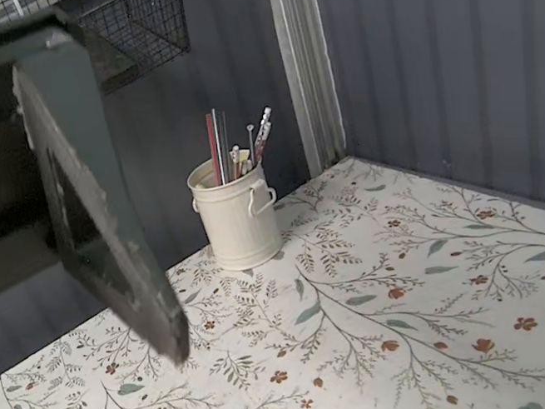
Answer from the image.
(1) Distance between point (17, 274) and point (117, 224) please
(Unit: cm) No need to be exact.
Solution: 7
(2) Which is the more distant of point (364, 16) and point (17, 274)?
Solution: point (364, 16)
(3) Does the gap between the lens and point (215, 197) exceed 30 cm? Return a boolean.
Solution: true
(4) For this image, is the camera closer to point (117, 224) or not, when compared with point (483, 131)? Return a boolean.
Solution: true
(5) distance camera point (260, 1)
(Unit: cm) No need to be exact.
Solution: 86
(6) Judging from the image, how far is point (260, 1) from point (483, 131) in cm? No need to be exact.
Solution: 34
